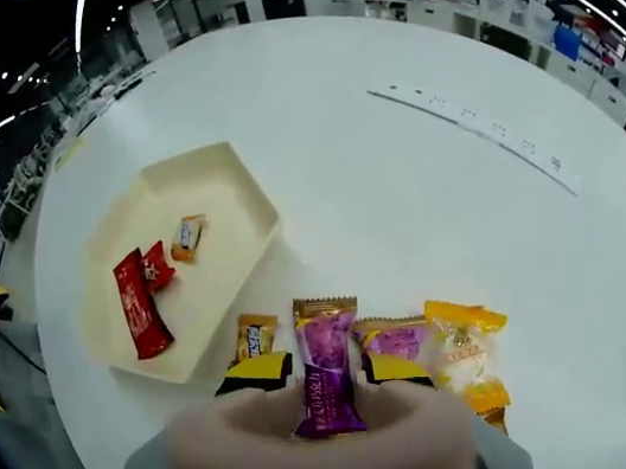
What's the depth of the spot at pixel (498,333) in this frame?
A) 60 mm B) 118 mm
B
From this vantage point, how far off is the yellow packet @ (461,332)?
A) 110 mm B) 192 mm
A
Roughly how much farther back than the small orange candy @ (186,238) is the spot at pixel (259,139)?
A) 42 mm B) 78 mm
B
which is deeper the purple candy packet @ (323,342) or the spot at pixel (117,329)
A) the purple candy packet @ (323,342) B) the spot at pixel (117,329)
B
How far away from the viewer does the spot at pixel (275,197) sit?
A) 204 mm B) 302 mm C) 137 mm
A
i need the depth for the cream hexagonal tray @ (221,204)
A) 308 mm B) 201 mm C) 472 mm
B
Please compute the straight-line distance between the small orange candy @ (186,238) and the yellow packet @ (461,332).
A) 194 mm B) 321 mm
A
